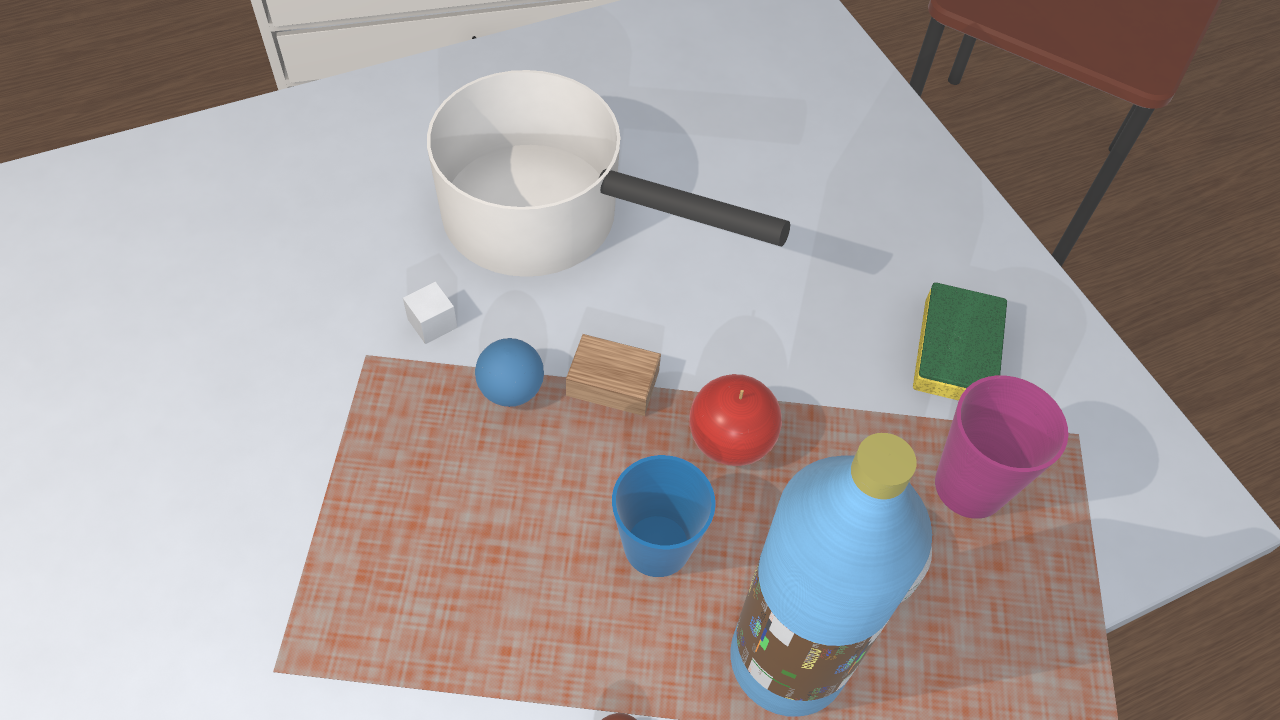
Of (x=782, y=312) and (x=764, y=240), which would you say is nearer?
(x=764, y=240)

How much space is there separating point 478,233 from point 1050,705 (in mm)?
594

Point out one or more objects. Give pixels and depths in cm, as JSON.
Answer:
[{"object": "cup", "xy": [1003, 435], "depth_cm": 87.2}, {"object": "bottle", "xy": [830, 575], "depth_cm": 58.7}]

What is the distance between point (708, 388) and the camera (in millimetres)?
866

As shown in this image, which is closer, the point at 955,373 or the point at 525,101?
the point at 955,373

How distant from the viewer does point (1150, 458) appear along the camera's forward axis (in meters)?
0.917

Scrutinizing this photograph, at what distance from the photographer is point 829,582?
1.934ft

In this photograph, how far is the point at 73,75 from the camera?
7.718 feet

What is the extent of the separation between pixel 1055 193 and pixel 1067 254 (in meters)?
0.210

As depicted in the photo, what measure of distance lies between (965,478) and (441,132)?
1.790 feet

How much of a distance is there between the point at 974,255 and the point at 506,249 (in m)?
0.440

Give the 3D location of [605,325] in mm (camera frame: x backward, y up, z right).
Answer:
(-967, 31, -31)

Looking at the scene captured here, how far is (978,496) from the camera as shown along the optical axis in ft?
2.748

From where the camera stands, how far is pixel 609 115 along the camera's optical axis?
3.223 ft

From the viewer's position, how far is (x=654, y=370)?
2.978ft

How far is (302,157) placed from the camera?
3.482 feet

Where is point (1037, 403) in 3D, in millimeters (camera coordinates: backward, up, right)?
(-830, -33, 303)

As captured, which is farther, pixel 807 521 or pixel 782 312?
pixel 782 312
